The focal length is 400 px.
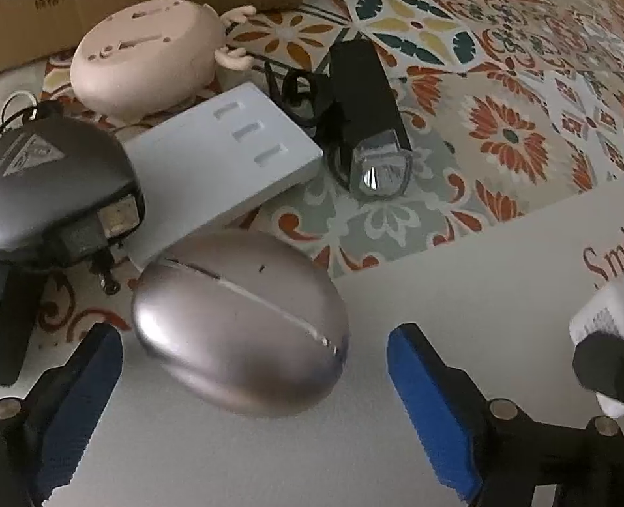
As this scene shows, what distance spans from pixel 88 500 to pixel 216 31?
0.18 metres

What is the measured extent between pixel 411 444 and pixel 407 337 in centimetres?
4.0

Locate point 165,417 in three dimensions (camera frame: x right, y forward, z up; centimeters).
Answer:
(-4.4, 11.1, -5.2)

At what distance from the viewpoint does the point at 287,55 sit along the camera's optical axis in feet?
0.63

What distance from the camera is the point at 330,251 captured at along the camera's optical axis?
0.14 metres

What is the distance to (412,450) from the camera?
4.64 inches

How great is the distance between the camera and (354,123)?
139mm

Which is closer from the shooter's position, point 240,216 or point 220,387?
point 220,387

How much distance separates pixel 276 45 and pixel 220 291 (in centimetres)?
15.4

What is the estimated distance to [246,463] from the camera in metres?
0.11

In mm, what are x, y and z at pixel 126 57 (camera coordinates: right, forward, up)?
(-70, 128, 75)

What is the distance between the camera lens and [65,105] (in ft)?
0.52

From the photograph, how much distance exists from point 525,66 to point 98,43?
25.8 cm

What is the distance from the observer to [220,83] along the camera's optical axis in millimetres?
175

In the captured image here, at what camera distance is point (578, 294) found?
15.3 cm

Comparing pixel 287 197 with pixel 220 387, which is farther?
pixel 287 197

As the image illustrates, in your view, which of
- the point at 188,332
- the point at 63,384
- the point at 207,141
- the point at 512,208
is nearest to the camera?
the point at 63,384

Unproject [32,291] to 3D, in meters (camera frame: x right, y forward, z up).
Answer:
(-0.093, 0.111, -0.015)

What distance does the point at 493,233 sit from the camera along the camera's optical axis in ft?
0.52

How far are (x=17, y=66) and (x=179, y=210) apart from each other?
157mm

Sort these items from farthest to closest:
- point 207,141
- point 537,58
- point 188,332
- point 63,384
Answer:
point 537,58
point 207,141
point 188,332
point 63,384

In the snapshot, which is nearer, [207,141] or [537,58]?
[207,141]

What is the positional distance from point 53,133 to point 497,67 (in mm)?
246
